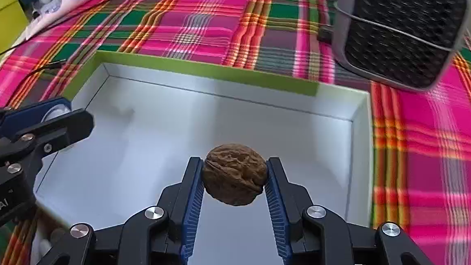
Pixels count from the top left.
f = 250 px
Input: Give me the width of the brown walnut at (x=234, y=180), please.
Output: Approximately 28 mm
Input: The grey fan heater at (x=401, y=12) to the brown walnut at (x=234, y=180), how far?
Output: Approximately 166 mm
